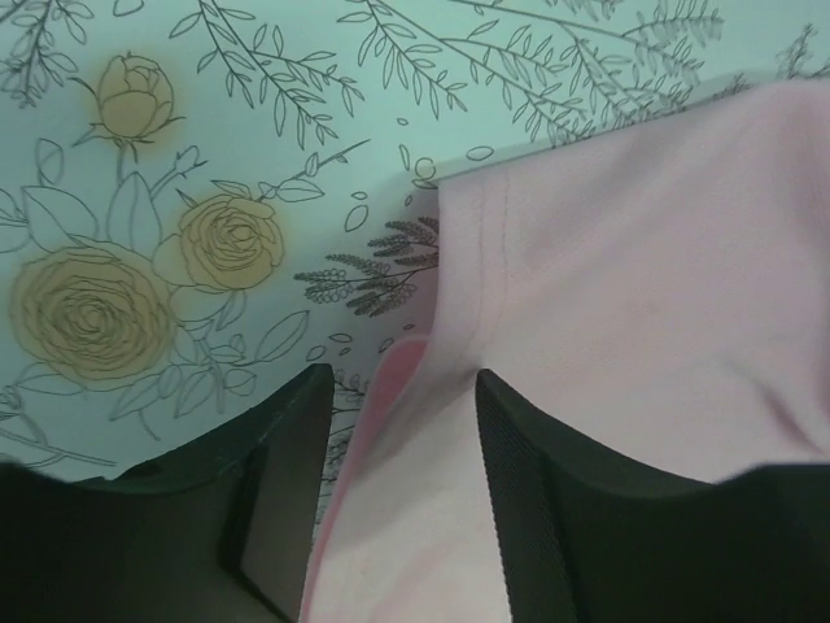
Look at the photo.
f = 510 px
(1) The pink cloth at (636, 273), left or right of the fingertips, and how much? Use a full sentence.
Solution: The lateral offset of the pink cloth at (636, 273) from the gripper fingertips is 76 millimeters to the right.
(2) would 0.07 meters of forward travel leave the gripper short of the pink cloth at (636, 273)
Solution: nope
